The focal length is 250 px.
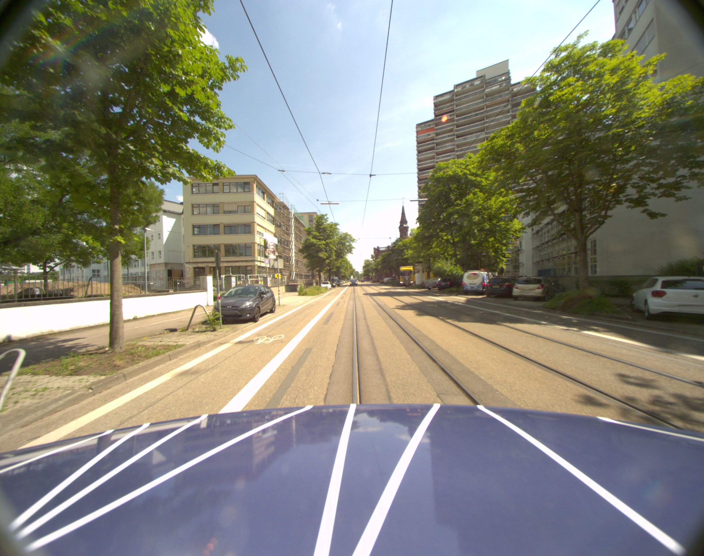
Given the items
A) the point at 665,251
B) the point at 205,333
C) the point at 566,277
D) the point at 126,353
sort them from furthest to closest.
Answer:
the point at 566,277
the point at 665,251
the point at 205,333
the point at 126,353

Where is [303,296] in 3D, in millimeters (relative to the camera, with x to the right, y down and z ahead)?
(-5331, 1630, 26291)

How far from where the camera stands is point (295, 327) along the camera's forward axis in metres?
8.98

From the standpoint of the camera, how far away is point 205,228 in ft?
169

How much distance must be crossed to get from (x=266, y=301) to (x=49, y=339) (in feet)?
20.6

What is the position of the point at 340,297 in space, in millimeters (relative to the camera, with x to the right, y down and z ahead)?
(-1190, 1551, 22687)

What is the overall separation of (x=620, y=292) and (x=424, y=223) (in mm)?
15947

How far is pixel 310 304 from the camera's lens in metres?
17.0

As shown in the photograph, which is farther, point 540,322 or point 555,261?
point 555,261

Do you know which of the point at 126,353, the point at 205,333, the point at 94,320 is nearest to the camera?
the point at 126,353

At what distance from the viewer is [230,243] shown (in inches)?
1800

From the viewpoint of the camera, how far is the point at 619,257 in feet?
58.1

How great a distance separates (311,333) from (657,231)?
24.4 meters

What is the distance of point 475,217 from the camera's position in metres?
21.5

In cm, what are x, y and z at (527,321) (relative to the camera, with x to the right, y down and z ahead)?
(641, 152, 912)

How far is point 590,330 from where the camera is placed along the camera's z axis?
293 inches

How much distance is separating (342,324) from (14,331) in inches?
350

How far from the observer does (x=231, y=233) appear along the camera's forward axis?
1807 inches

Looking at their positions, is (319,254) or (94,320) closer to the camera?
(94,320)

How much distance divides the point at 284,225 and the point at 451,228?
47.3 metres

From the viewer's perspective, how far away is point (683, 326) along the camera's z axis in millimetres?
7803

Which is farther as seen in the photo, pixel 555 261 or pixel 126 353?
pixel 555 261

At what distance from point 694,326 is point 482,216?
19995 millimetres
